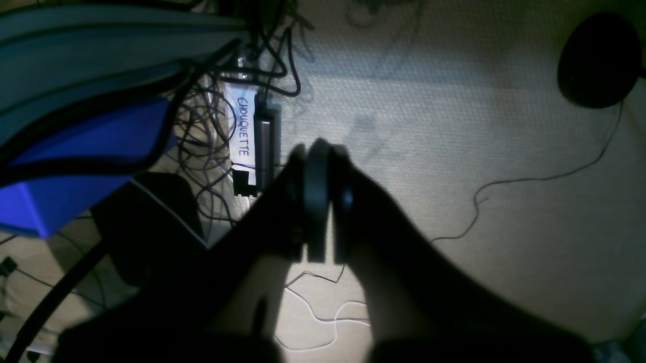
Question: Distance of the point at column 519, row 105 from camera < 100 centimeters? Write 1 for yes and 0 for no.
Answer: 1

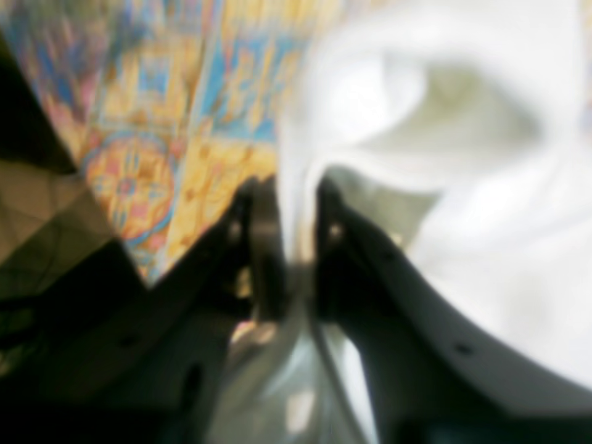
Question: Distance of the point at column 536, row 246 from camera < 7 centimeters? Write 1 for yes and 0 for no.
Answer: 0

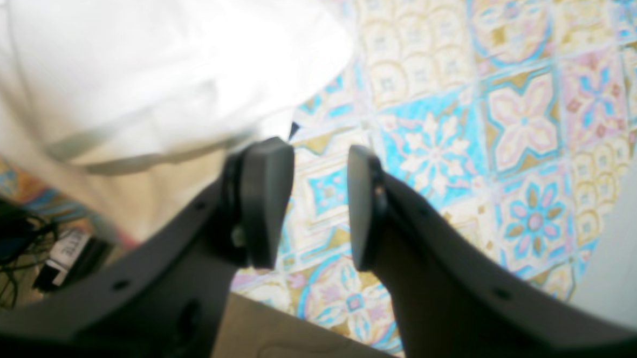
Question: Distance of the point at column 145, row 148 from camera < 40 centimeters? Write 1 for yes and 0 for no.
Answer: 1

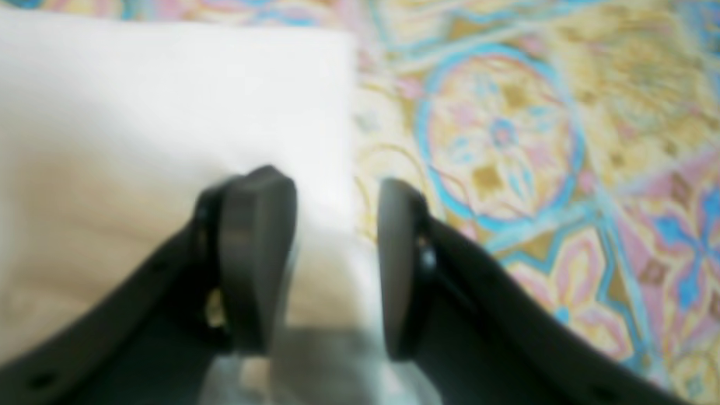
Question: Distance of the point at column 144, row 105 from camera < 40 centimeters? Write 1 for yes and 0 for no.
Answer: 1

